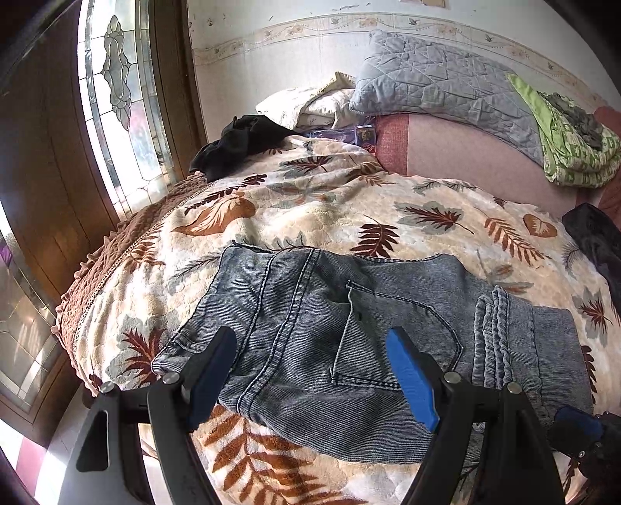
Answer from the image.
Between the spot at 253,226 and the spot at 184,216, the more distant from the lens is the spot at 184,216.
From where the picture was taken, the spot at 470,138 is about 0.478m away.
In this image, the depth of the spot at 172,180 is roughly 0.937m.
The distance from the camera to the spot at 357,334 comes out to 0.183m.
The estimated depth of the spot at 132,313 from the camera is 0.254m.
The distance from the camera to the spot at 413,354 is 0.090m.
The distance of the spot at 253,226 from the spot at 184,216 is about 0.182m.
